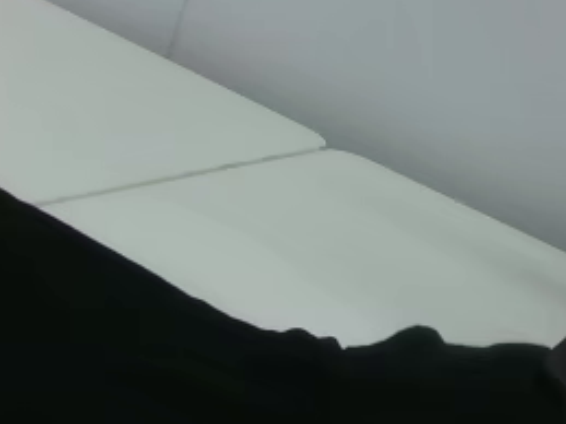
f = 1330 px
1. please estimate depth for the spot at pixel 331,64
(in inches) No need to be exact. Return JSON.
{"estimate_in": 37}
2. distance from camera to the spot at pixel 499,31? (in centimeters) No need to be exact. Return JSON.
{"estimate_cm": 90}
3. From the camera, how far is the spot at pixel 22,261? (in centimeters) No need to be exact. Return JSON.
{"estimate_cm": 56}
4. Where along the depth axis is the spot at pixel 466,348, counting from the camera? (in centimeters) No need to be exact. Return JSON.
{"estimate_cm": 63}
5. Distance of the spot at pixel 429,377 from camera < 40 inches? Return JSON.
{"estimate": true}
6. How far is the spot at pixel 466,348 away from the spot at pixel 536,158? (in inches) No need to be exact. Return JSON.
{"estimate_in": 12}
